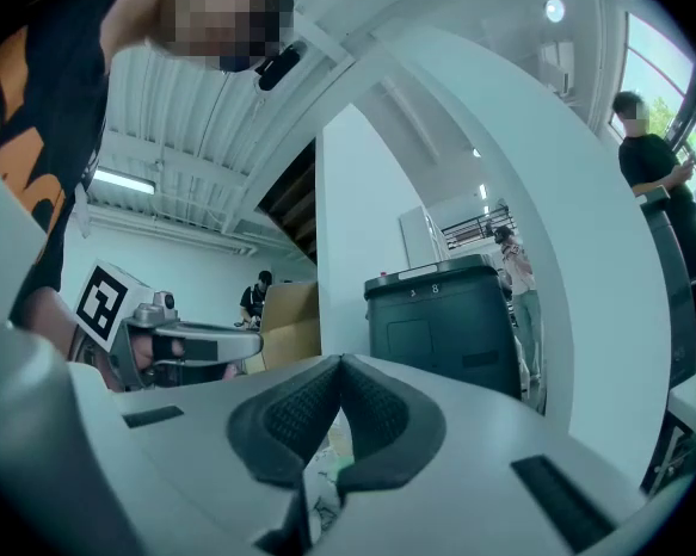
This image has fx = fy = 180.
Q: Which object, pixel (398, 322) or pixel (453, 245), has more distance to the camera?
Options: pixel (453, 245) | pixel (398, 322)
A: pixel (453, 245)
Q: What's nearer the camera in this picture, pixel (374, 109) or pixel (459, 243)?
Options: pixel (374, 109) | pixel (459, 243)
A: pixel (374, 109)
Q: Q: distance between pixel (319, 143) and pixel (453, 245)?
Options: 2.91 meters | 4.64 meters | 7.38 meters
A: 4.64 meters
Q: Length of the straight line joining pixel (374, 109) and pixel (320, 133)?
Options: 2.67 meters | 4.70 meters
A: 2.67 meters
